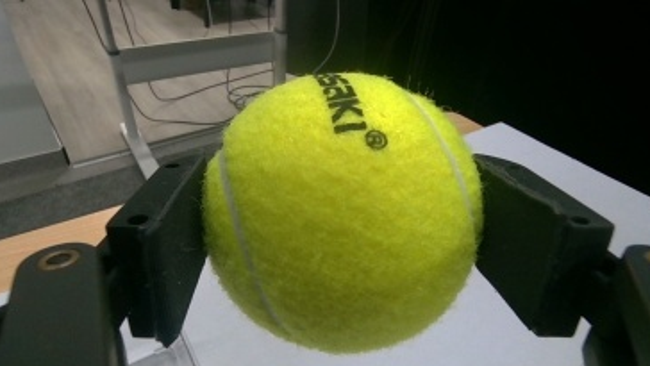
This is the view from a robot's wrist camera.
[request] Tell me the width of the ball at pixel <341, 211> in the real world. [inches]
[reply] 2.7 inches
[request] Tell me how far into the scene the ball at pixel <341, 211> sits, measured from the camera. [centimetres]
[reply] 7.9 centimetres
